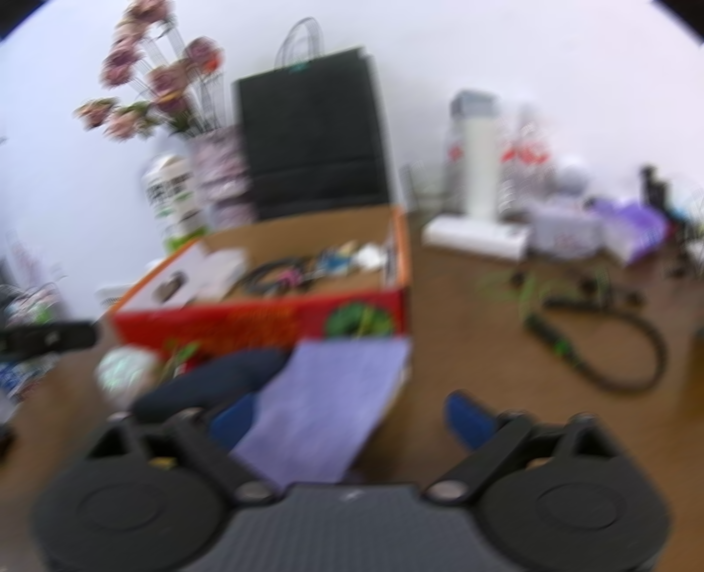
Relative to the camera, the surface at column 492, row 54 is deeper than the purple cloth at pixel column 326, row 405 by 214mm.
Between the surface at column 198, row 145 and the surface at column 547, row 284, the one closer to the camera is the surface at column 547, row 284.
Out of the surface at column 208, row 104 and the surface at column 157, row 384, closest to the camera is the surface at column 157, row 384.
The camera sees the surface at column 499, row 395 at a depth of 228mm.
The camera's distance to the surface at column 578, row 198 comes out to 475mm.
